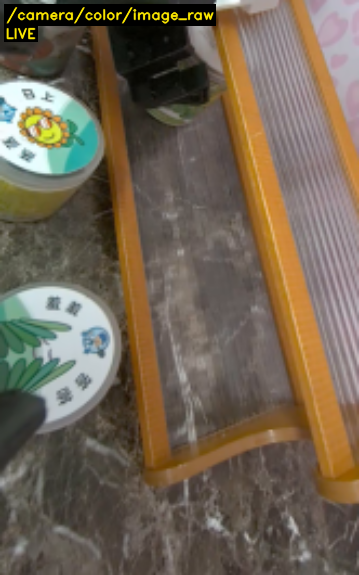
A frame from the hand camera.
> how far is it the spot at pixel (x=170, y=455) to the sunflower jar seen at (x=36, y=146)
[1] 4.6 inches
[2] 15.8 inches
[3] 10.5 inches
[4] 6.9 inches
[3]
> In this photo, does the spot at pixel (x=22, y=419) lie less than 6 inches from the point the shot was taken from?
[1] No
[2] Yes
[2]
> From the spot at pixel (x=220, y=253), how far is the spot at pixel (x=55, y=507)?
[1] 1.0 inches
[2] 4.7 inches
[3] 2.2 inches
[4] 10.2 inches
[4]
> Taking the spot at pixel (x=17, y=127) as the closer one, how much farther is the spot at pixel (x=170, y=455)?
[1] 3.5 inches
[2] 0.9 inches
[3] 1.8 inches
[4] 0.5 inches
[1]
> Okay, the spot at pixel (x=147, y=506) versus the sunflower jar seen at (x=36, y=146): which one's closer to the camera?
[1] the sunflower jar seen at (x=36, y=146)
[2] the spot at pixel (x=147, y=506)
[1]
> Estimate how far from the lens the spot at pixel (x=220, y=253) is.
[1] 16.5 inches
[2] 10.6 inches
[1]
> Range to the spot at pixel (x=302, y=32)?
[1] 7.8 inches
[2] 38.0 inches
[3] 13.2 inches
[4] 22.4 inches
[3]
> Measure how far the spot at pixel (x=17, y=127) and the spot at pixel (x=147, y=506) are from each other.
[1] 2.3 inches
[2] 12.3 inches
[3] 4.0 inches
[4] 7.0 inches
[2]
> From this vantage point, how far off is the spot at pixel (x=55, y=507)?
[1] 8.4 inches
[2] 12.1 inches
[2]
